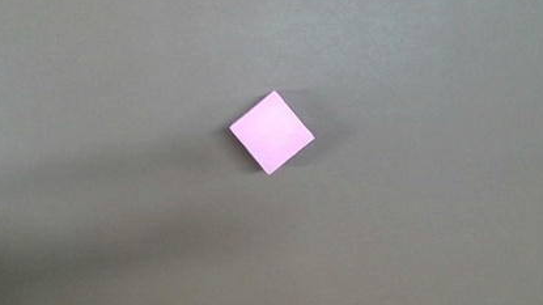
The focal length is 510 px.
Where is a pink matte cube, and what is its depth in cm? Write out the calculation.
Location: (271, 130)
Edges: (252, 109), (291, 156)
Span in the image = √((291 − 252)² + (156 − 109)²) = 61 px
Actual span ≈ 6.1 cm
Distance from the camera = focal length × actual span / span in the image = 510 × 6.1 / 61 = 51.0 cm
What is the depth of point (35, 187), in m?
0.57
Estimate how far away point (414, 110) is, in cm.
56.0
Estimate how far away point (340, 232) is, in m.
0.58
